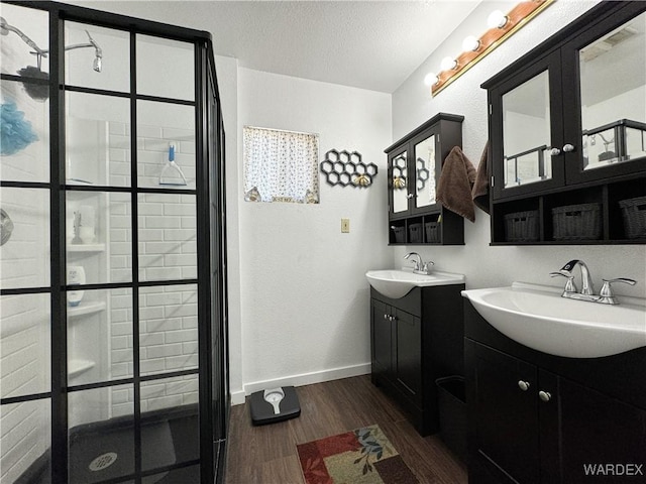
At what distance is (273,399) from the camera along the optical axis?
1939 millimetres

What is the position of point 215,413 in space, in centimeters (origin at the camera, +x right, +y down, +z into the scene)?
(-49, 78, 121)

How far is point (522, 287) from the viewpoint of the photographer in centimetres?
133

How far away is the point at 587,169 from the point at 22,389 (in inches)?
84.1

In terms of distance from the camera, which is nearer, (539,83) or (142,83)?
(142,83)

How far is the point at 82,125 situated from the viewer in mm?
930

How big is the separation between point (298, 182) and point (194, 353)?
1.57 metres

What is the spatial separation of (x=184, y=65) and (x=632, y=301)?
1850mm

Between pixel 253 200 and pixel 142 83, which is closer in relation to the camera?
pixel 142 83

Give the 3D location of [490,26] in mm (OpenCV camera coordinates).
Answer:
(905, -1167, 1432)

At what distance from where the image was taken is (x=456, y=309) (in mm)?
1649

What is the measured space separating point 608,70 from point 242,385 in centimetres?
261

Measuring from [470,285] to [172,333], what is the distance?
1.68 metres

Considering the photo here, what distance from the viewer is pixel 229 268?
6.61 ft

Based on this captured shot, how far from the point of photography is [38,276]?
0.85 m

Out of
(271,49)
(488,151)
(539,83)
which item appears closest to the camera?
(539,83)

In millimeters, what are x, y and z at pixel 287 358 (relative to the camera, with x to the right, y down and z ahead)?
(-298, 971, 2201)

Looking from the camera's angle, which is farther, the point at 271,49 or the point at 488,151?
the point at 271,49

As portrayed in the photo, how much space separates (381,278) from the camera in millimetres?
1837

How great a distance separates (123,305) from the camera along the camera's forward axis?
0.95 meters

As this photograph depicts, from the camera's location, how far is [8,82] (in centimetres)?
88

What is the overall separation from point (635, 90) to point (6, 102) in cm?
212

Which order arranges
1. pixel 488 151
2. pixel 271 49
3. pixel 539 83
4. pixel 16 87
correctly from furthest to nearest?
pixel 271 49 → pixel 488 151 → pixel 539 83 → pixel 16 87
